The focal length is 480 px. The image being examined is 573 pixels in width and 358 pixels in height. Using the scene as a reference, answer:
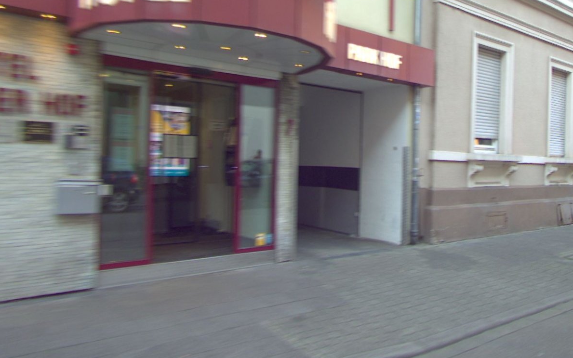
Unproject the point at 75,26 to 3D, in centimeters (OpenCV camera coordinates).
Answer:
(-195, -137, 467)

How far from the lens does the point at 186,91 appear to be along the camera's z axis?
8695 millimetres

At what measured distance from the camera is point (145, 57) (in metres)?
5.29

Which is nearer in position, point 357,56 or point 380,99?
point 357,56

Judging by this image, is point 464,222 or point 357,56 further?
point 464,222

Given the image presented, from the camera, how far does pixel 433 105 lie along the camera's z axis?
7822 mm

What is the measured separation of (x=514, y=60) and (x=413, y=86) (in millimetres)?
2940

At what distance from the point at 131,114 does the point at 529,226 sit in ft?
25.8

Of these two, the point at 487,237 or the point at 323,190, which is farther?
the point at 323,190

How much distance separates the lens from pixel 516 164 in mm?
8935

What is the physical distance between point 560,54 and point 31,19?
400 inches

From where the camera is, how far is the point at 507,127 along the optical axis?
29.7ft

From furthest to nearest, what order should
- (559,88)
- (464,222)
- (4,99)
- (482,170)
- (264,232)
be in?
(559,88) → (482,170) → (464,222) → (264,232) → (4,99)

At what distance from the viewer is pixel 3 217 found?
15.1 ft

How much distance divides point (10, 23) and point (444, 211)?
20.8 feet

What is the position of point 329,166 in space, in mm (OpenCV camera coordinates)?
(862, -235, 9280)

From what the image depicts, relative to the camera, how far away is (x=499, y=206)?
867cm

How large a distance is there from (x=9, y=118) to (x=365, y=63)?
4241 millimetres

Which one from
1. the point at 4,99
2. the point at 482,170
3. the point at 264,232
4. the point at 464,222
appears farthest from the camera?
the point at 482,170

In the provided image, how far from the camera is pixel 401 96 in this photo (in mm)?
7687

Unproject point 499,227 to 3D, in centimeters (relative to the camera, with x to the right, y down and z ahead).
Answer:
(401, 88, 866)

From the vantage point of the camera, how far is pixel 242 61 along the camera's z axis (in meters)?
5.89

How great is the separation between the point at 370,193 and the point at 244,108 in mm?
3279
